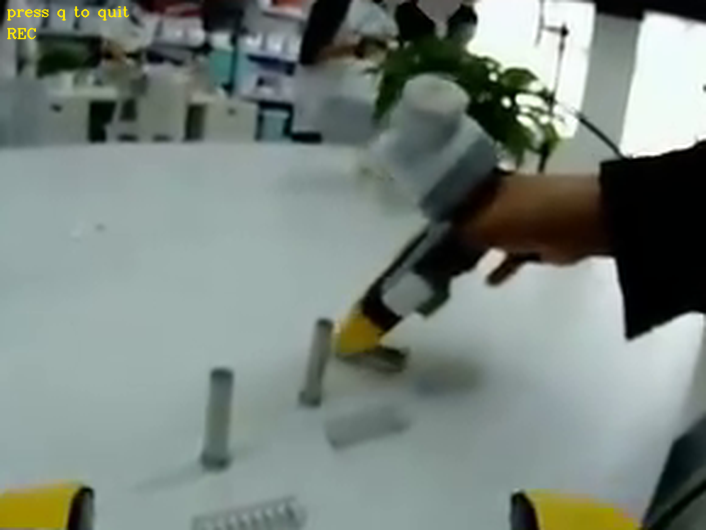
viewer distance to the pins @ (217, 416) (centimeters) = 24.3
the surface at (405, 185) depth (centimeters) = 31.9
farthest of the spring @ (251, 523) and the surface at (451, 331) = surface at (451, 331)
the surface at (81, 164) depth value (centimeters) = 90.2
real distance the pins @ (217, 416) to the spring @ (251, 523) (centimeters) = 5.6
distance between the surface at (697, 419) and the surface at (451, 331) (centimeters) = 24.5
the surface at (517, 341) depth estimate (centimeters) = 47.1
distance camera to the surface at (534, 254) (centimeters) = 33.1
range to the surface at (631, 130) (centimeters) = 456.4
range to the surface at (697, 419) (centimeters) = 35.7
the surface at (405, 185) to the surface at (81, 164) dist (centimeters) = 82.6
